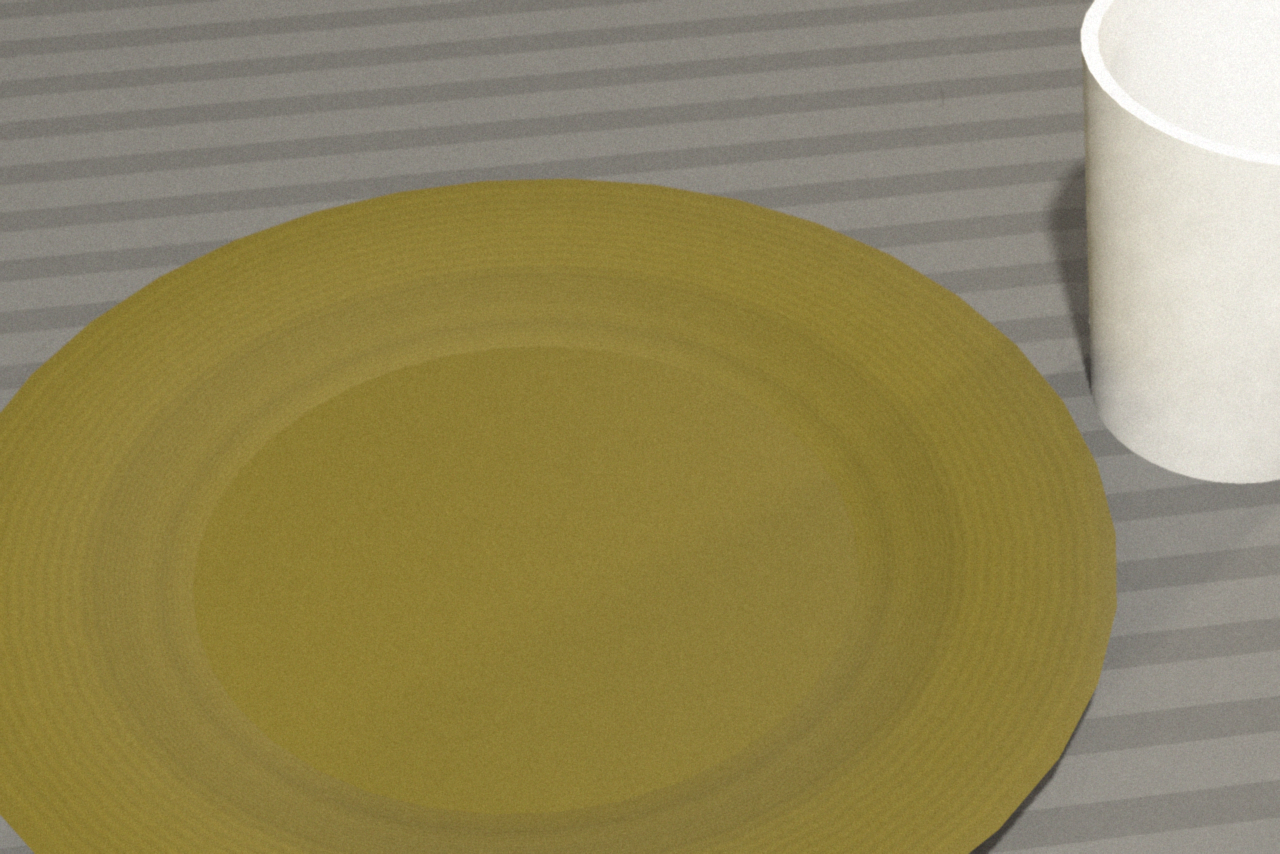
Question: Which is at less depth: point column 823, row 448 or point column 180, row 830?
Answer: point column 180, row 830

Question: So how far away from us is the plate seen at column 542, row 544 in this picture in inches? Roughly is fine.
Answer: 18 inches

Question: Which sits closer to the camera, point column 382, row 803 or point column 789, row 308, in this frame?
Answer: point column 382, row 803

